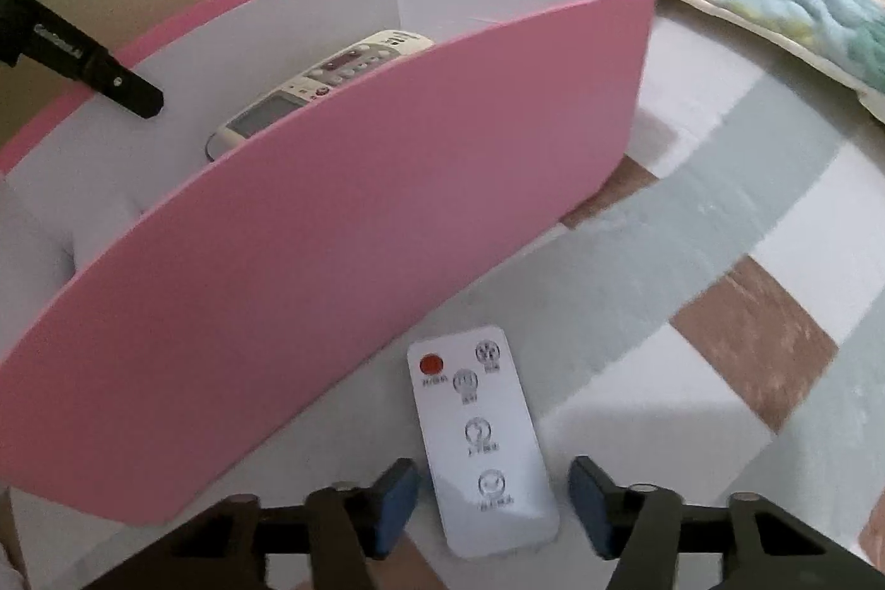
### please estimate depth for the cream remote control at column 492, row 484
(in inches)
6.4 in

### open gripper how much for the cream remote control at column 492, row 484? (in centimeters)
4.0 cm

